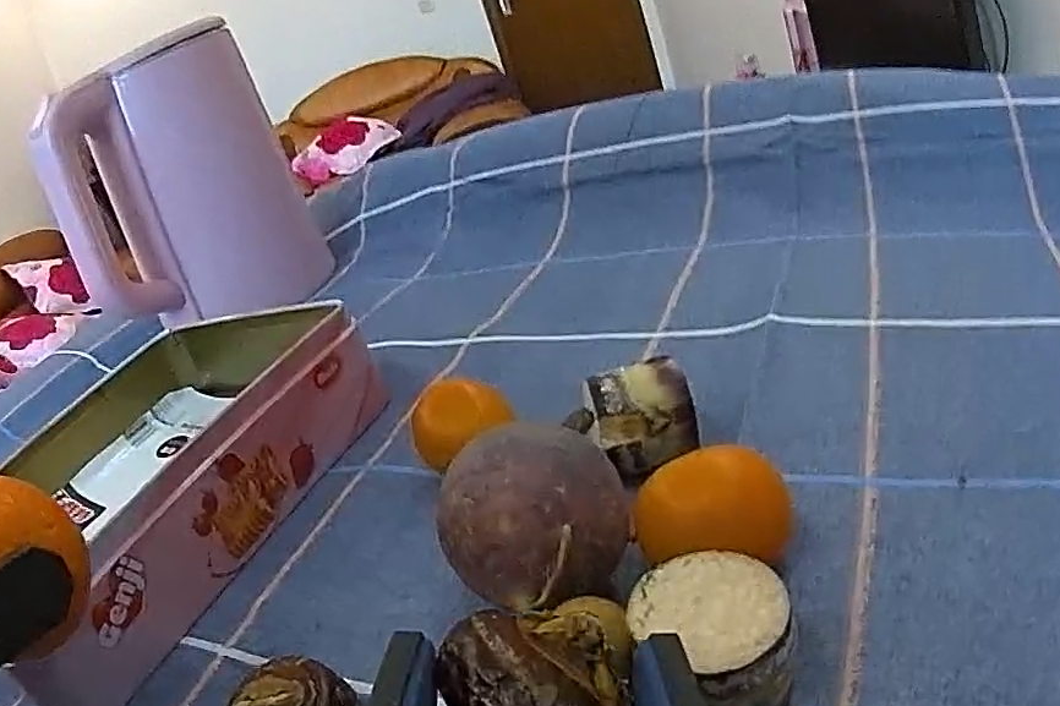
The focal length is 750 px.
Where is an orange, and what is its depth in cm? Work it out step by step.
Position in the image: (720, 497)
Endpoints: (634, 505), (792, 505)
Apparent size = 792 - 634 = 158 px
Physical size ~ 3.8 cm
Depth = focal length * physical size / apparent size = 750 * 3.8 / 158 = 18.0 cm
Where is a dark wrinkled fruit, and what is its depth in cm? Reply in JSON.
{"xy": [285, 696], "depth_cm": 16.5}
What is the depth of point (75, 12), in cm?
332.2
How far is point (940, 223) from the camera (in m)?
0.314
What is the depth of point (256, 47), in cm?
365.0
